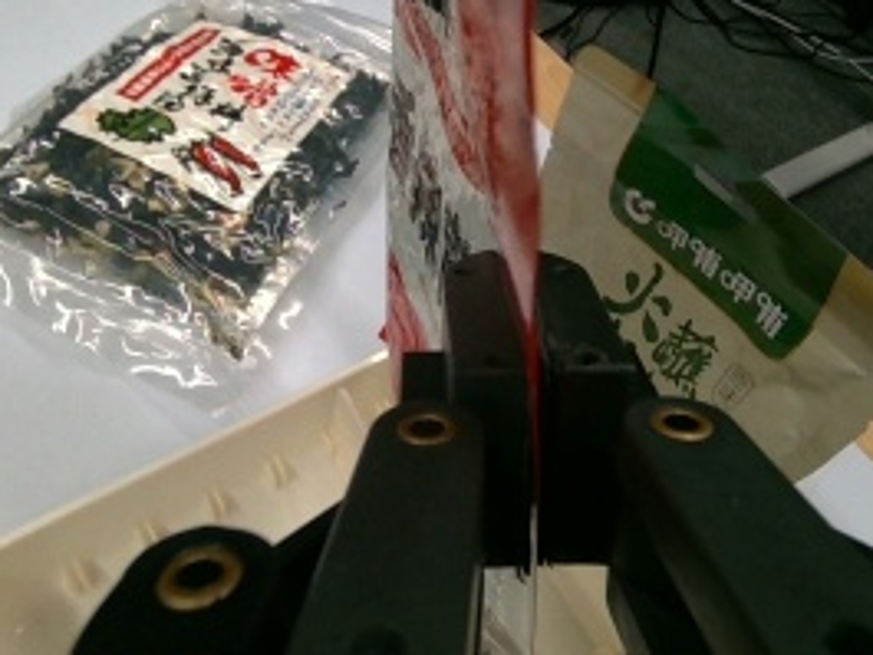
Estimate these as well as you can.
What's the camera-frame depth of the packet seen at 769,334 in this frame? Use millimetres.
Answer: 199 millimetres
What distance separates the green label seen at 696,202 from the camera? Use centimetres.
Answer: 20.6 centimetres
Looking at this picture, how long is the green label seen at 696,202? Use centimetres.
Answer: 7.0 centimetres
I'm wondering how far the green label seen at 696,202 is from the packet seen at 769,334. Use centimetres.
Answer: 4.2 centimetres
